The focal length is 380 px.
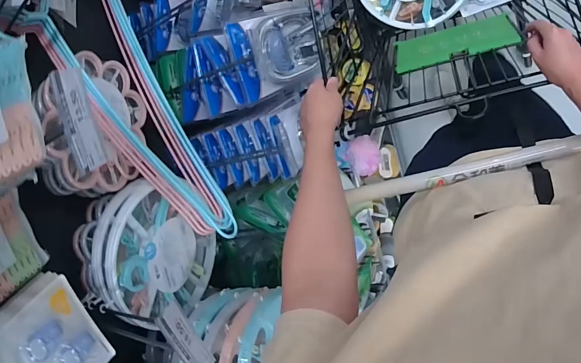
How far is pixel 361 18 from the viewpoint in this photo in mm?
975

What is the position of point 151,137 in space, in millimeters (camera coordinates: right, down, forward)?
(-277, -79, 710)

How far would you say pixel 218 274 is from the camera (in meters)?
1.060

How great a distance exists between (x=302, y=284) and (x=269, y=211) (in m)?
0.474

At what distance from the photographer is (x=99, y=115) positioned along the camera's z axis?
1.850 feet

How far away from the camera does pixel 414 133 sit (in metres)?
1.430

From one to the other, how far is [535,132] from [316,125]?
1.137 feet

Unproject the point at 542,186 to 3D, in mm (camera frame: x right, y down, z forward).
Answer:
(299, 11, 385)

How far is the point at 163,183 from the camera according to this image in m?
0.619

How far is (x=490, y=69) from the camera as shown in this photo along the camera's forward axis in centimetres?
115.0

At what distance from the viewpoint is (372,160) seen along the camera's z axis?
118.1cm

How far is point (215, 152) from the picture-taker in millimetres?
857

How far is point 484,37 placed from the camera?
0.659 meters

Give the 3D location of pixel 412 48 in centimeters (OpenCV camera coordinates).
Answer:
(25.8, -29.3, 76.4)
